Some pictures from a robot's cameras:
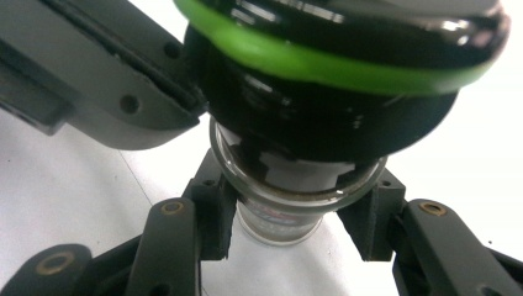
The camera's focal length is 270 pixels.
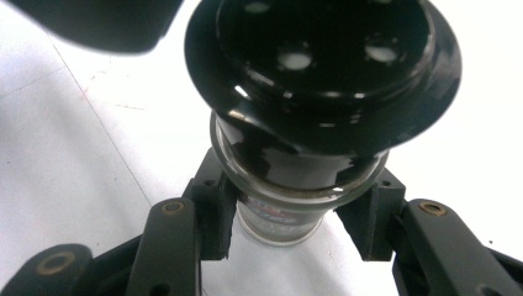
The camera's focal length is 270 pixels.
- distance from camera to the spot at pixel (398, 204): 0.072 meters
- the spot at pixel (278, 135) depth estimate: 0.038 meters
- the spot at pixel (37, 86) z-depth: 0.166 meters
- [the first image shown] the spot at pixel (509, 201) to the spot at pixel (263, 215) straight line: 0.138 meters
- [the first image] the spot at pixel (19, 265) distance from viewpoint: 0.121 meters
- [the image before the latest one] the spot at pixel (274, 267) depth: 0.121 meters
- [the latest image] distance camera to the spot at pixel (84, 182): 0.138 meters
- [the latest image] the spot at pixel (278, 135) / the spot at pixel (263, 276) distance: 0.099 meters
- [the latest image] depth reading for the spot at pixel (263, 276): 0.118 meters
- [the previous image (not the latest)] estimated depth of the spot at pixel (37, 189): 0.137 meters
